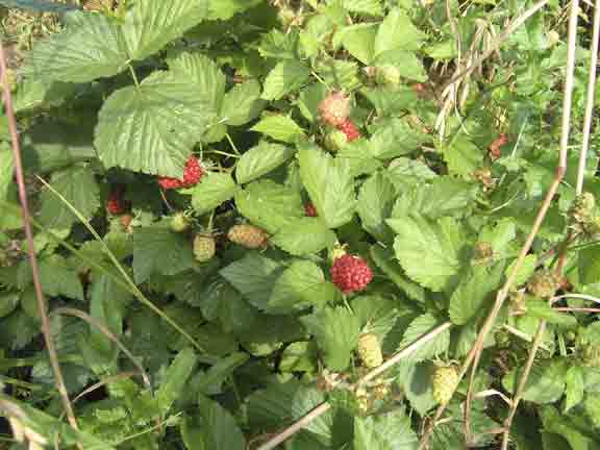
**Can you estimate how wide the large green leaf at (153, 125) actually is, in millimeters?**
60mm

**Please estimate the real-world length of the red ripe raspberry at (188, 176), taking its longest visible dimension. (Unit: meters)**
0.024m

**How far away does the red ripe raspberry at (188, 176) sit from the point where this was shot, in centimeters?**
38.8cm

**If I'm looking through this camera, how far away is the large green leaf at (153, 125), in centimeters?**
36.5cm

